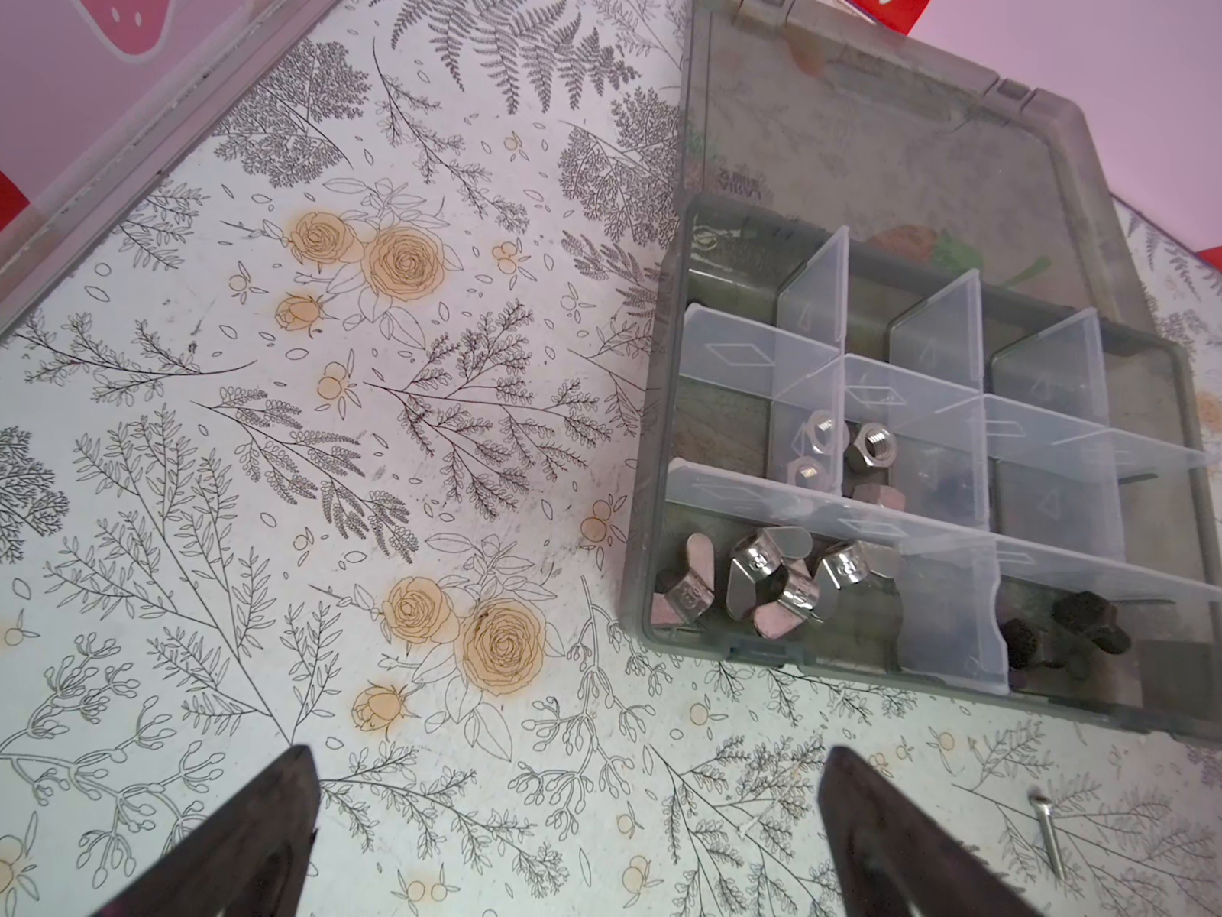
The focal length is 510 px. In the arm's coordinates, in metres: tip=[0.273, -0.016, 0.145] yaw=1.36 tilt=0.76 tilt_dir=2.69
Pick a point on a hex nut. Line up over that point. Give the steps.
Hex nut: pixel (875, 444)
Spot straight below the gripper: (509, 684)
Error right in the picture ≈ 0.190 m
Error up in the picture ≈ 0.109 m
Picture right, in the arm's axes = (cos(yaw), sin(yaw)) = (cos(1.36), sin(1.36)) = (0.209, 0.978)
Picture up, in the arm's axes = (-sin(yaw), cos(yaw)) = (-0.978, 0.209)
Move = error right * picture right + error up * picture up = 0.190 * (0.209, 0.978) + 0.109 * (-0.978, 0.209) = (-0.067, 0.209) m
Goal = tip + move = (0.273, -0.016) + (-0.067, 0.209) = (0.206, 0.193) m
Length of the move = sqrt((-0.067)^2 + 0.209^2) = 0.219 m
Lined up before moving (within 0.02 m)? 0.219 >= 0.02, so no
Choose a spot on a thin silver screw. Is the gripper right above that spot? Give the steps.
Thin silver screw: pixel (1043, 807)
Spot straight below the gripper: (509, 684)
Error right in the picture ≈ 0.268 m
Error up in the picture ≈ -0.060 m
Picture right, in the arm's axes = (cos(yaw), sin(yaw)) = (cos(1.36), sin(1.36)) = (0.209, 0.978)
Picture up, in the arm's axes = (-sin(yaw), cos(yaw)) = (-0.978, 0.209)
Move = error right * picture right + error up * picture up = 0.268 * (0.209, 0.978) + (-0.060) * (-0.978, 0.209) = (0.115, 0.250) m
Goal = tip + move = (0.273, -0.016) + (0.115, 0.250) = (0.388, 0.234) m
Length of the move = sqrt(0.115^2 + 0.250^2) = 0.275 m
Lined up (within 0.02 m)? 0.275 >= 0.02, so no
